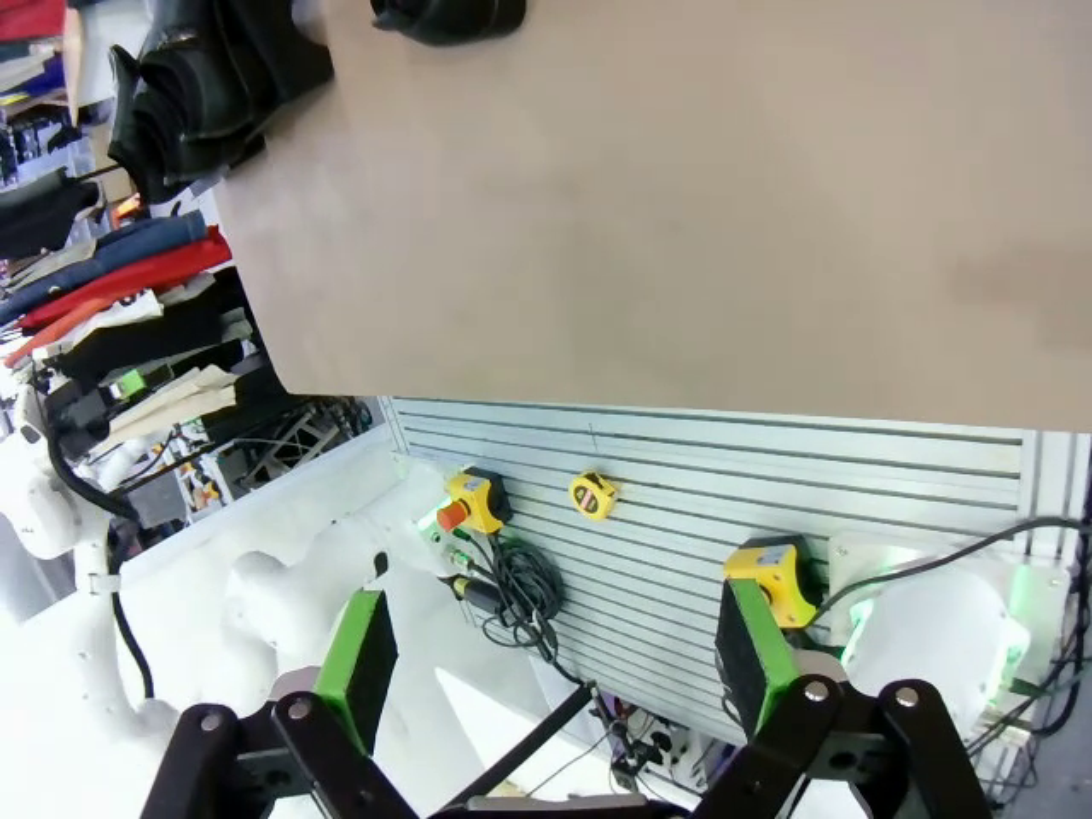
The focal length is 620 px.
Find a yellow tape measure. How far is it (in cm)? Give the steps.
Location: (592, 493)
Edges: (575, 478), (608, 511)
Span in the image = sqrt((608 - 575)^2 + (511 - 478)^2) = 47 px
Actual span ≈ 5.7 cm
Depth = focal length * actual span / span in the image = 620 * 5.7 / 47 = 75.2 cm
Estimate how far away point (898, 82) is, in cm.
24.1
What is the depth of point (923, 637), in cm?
43.2
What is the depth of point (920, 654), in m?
0.424
